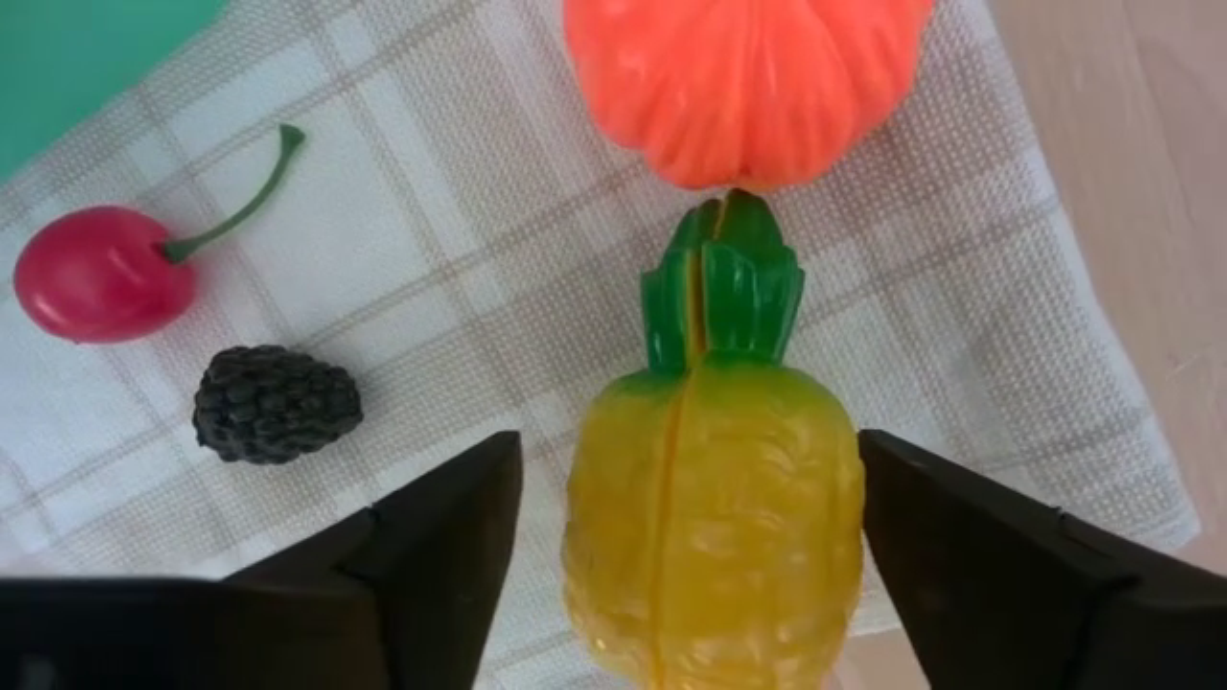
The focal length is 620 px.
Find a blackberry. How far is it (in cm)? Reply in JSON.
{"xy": [278, 401], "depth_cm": 10.9}
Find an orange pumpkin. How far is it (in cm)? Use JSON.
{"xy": [739, 77], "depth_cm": 7.4}
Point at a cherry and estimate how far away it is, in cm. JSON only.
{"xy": [96, 278], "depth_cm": 10.4}
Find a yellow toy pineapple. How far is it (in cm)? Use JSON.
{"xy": [710, 518], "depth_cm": 8.0}
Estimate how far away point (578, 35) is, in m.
0.08
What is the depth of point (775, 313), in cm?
9.0
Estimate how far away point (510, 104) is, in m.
0.11
